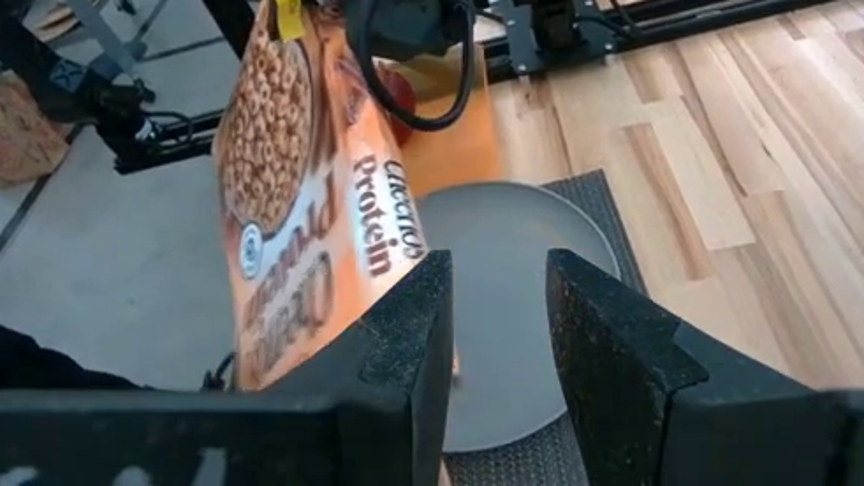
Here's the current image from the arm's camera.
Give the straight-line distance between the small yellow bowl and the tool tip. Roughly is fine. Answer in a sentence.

I can't answer that: there isn't a small yellow bowl in the photo.

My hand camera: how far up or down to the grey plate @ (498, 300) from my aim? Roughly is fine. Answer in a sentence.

The vertical component of the grey plate @ (498, 300)'s offset from the gripper axis, in the wrist image, is 23 cm down.

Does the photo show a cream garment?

No

